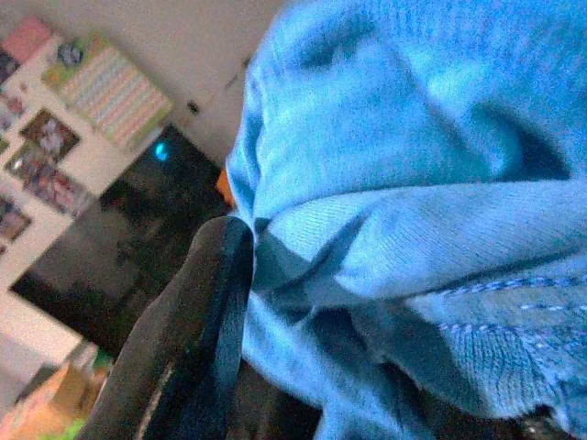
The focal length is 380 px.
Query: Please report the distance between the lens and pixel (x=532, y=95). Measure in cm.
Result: approx. 6.0 cm
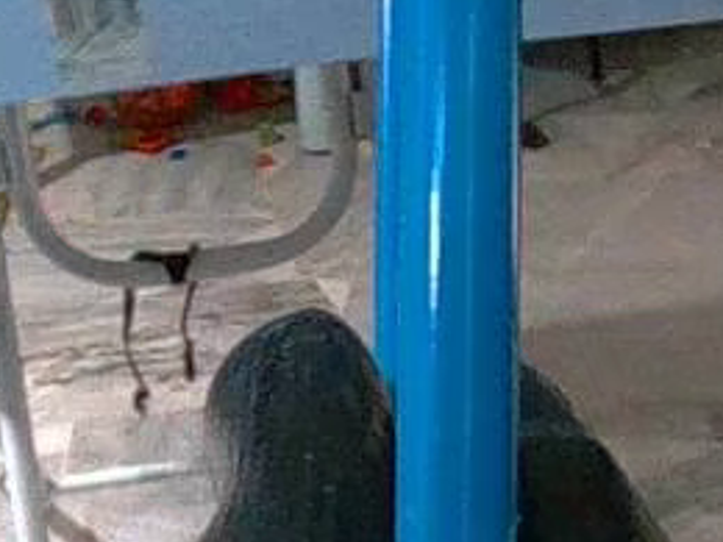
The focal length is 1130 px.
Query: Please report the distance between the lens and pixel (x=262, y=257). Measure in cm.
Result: approx. 91.1 cm
